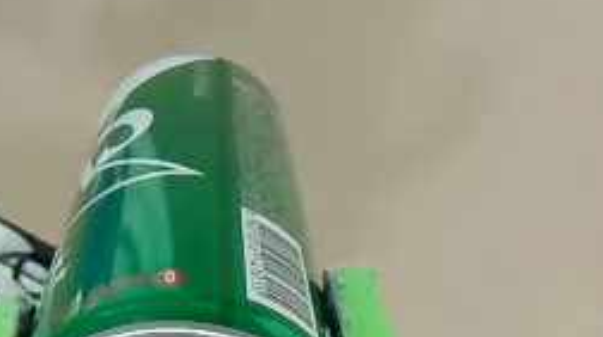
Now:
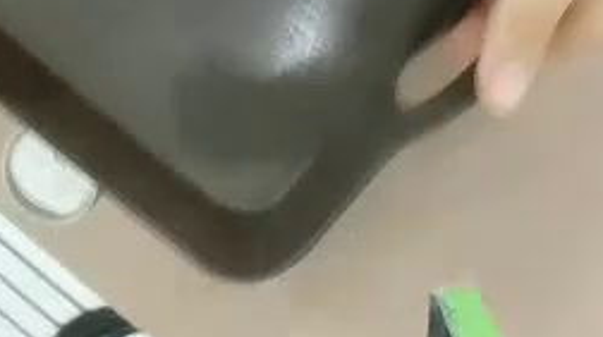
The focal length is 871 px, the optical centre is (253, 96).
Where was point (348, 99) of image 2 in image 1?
moved
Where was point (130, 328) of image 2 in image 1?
out of view
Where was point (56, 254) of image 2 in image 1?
out of view
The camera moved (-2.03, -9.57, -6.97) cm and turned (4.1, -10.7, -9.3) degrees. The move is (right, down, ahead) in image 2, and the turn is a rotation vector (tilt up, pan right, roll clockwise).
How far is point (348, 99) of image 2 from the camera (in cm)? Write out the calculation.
Match in image 1: it moved, so can't triangulate
Depth by eye ≈ 38.3 cm
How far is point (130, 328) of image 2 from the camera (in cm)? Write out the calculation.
Match in image 1: out of view, so can't triangulate
Depth by eye ≈ 72.6 cm
